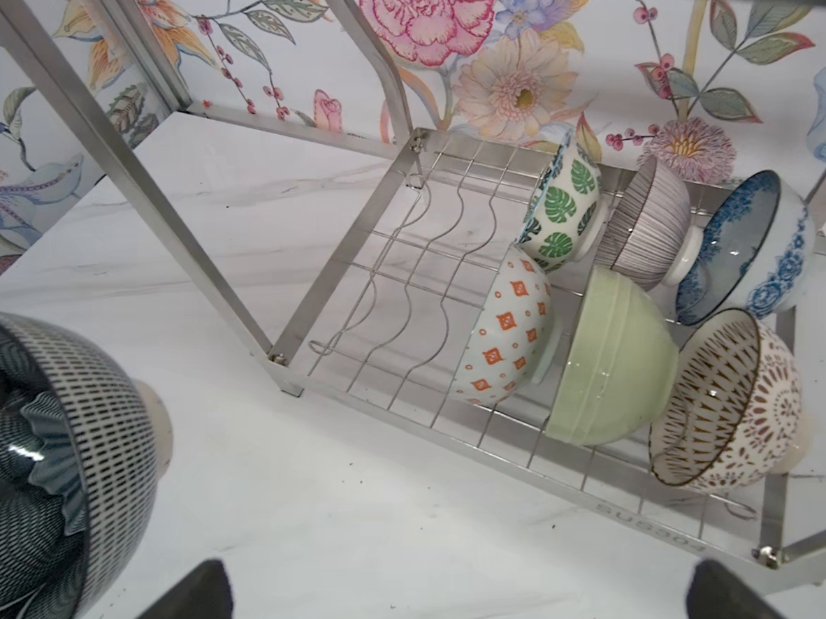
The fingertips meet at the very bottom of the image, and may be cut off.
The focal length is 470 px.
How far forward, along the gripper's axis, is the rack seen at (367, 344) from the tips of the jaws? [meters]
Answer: 0.328 m
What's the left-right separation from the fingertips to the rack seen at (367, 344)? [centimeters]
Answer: left 7.9 cm
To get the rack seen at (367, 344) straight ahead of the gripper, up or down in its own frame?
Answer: down
